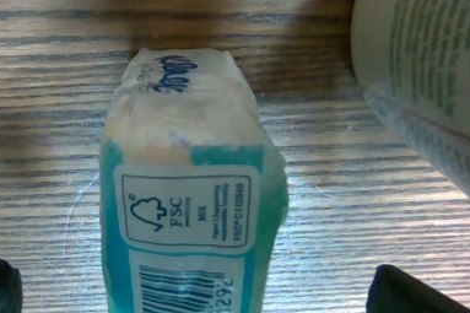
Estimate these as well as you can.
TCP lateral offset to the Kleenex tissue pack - right 0.2cm
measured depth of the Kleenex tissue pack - 5.2cm
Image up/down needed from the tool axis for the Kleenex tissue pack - up
